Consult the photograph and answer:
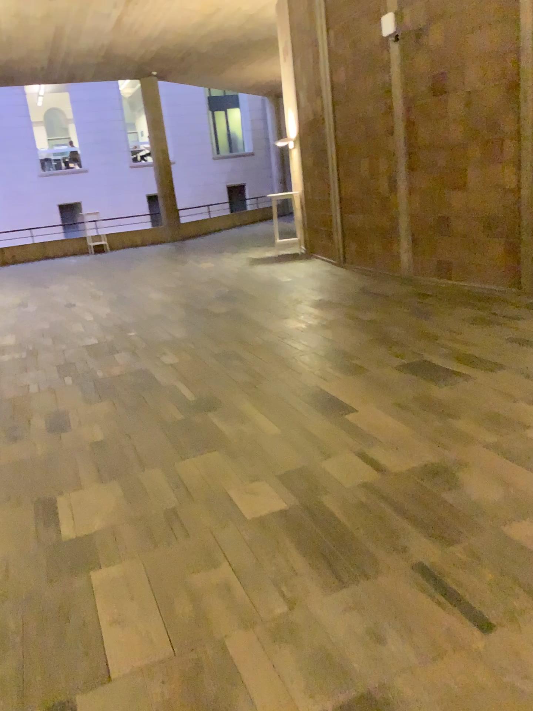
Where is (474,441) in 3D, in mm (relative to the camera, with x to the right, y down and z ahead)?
(1093, 490, 3082)

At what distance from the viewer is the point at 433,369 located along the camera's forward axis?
13.9 ft

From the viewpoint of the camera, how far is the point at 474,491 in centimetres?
261

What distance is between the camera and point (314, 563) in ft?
7.40

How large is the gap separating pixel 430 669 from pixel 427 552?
1.82 ft

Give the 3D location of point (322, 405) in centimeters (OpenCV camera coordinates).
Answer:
(36, 37, 378)

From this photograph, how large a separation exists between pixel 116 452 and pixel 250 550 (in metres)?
1.37

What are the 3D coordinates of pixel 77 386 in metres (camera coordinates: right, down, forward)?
(-1.52, 0.31, 4.78)

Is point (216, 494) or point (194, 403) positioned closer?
point (216, 494)

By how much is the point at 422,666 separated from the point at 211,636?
0.68 metres

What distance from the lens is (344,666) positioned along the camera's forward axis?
5.80 feet

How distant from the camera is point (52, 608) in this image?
218 cm

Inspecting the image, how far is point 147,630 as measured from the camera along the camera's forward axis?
2.01 metres

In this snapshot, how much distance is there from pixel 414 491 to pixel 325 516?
432 mm

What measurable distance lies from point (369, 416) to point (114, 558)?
1.72m

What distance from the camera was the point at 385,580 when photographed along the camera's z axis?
2113 millimetres

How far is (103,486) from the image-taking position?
3.08 m

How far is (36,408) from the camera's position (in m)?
4.36

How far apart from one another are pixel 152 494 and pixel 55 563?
23.0 inches
